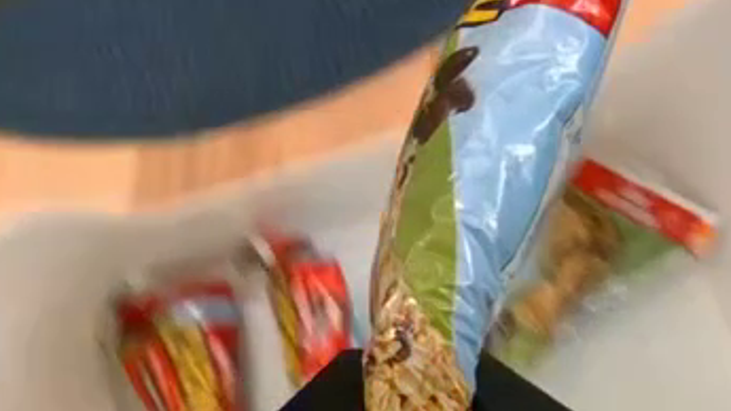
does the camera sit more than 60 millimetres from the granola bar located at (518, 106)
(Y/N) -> Y.
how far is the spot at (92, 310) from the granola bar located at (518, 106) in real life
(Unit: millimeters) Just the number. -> 128
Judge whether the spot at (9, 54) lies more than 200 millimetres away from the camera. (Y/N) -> Y.
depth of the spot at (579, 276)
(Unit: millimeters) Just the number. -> 199
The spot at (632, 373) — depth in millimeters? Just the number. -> 193
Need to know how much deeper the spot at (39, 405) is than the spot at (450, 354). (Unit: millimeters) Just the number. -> 67
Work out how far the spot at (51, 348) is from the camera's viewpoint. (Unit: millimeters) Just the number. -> 159
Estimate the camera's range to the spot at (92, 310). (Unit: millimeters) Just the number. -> 175
